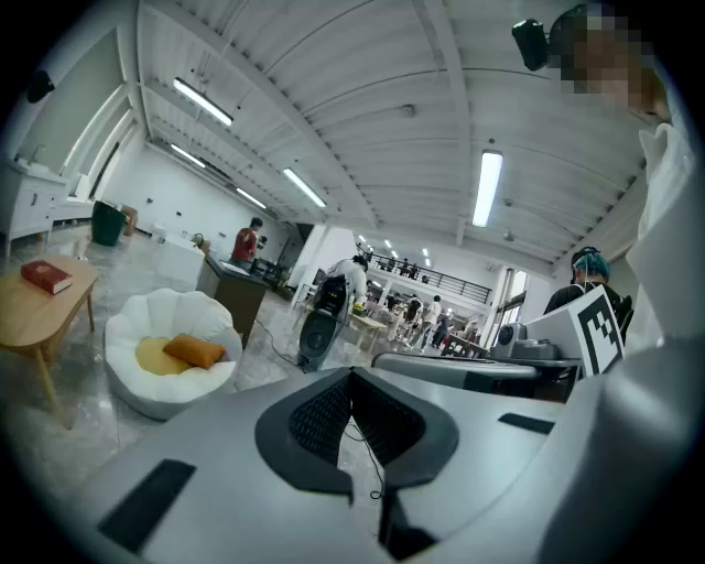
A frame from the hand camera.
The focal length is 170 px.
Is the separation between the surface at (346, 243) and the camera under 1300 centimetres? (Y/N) Y
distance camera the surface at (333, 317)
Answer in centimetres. ~157.9 centimetres
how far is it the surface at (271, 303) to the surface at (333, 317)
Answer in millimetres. ~2947 millimetres
